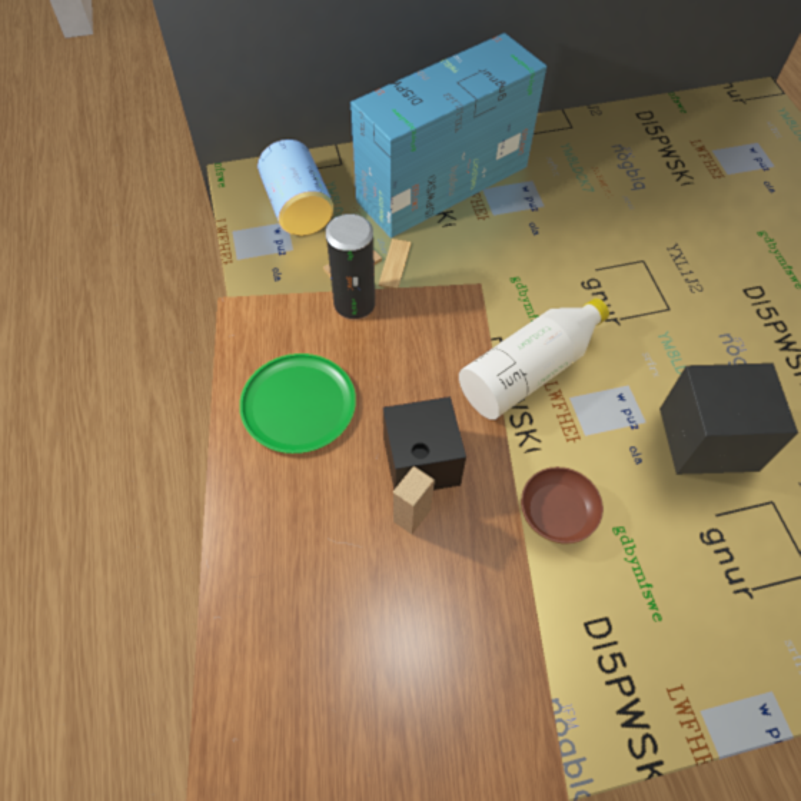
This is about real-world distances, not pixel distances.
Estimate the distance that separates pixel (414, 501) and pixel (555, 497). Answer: Around 175mm
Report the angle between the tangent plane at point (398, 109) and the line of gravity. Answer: Around 90 degrees
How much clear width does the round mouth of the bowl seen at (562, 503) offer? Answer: Around 82mm
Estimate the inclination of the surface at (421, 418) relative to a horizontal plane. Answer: Around 0 degrees
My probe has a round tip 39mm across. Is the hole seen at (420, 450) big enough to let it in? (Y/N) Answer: N
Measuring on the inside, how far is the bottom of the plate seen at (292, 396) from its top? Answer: Around 7mm
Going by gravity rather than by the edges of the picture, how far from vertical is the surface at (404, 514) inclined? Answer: Around 0 degrees
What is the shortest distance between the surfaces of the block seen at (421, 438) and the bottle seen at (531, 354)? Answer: Around 43mm
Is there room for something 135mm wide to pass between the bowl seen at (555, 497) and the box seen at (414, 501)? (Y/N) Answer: N
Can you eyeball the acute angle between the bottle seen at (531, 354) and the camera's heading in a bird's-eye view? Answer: Around 51 degrees
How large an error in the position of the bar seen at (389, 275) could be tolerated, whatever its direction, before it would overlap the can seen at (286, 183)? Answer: Around 85mm
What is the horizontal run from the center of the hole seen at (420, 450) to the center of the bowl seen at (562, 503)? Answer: Around 154mm
